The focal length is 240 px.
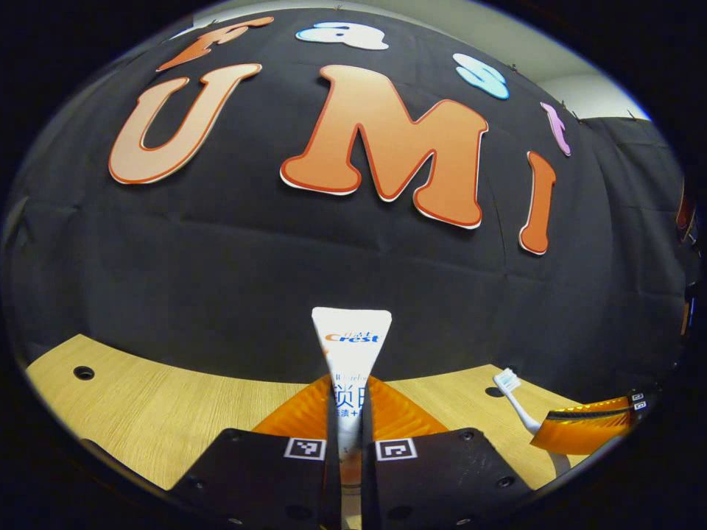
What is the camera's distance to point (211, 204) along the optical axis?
30.4cm

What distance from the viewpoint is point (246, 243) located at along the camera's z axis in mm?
330

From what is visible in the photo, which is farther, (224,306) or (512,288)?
(512,288)

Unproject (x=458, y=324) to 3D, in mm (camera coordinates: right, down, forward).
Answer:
(230, 145, 464)

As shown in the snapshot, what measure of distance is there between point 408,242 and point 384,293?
107 millimetres

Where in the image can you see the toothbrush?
(505,381)

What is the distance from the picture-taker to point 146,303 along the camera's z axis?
11.75 inches

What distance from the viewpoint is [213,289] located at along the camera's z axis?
33.0 centimetres

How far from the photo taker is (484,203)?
0.419 metres

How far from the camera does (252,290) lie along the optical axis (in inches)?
13.65

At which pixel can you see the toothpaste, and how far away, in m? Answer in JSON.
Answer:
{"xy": [350, 346], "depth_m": 0.126}

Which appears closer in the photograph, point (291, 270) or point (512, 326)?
point (291, 270)

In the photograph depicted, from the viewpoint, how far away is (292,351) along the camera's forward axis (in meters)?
0.385

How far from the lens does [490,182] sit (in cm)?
41.4

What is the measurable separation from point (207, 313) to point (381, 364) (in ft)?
1.148

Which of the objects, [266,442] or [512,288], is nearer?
[266,442]

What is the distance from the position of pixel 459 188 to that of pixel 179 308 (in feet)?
1.844

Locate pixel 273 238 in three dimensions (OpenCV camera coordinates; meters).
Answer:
(-0.120, -0.047, 0.339)

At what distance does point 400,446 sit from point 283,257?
0.328m
